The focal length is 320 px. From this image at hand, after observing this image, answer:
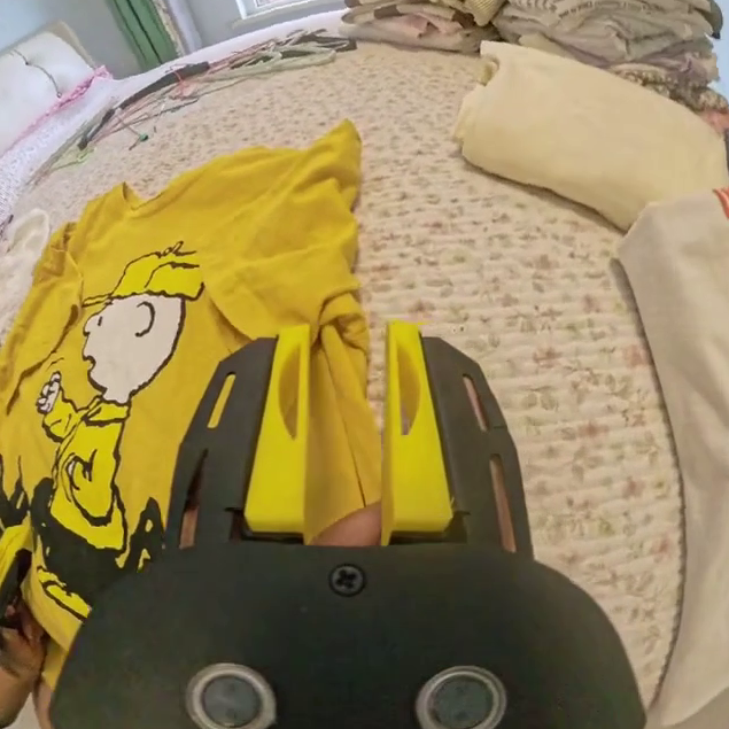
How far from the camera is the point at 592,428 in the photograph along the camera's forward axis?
16.8 cm

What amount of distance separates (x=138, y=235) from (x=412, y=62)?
0.583 m

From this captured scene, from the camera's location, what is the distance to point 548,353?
19.2 centimetres

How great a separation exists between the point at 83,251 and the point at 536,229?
57.4cm

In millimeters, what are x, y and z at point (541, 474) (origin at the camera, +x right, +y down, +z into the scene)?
(102, 65, 167)

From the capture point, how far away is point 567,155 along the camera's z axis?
21.1cm

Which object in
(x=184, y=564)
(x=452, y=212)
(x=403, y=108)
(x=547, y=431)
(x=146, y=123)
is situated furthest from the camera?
(x=146, y=123)

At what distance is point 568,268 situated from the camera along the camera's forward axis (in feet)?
0.694

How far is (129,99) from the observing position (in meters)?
0.722

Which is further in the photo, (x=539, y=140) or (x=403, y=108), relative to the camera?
(x=403, y=108)

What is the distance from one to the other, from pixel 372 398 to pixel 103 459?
0.731 feet

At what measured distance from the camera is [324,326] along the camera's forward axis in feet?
0.681

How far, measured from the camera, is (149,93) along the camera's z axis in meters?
0.720

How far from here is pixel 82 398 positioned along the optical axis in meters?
0.240

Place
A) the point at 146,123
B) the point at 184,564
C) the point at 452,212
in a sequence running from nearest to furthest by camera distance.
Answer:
the point at 184,564 < the point at 452,212 < the point at 146,123

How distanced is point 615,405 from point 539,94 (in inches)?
11.37

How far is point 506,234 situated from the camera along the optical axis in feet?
0.767

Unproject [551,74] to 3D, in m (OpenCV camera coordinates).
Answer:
(0.199, -0.288, 0.210)

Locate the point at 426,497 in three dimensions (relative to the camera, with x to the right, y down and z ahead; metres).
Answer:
(0.014, 0.029, 0.067)

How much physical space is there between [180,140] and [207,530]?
0.666 m

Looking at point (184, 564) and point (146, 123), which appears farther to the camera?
point (146, 123)

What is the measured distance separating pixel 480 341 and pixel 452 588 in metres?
0.176

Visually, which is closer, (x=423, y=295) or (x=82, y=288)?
(x=423, y=295)
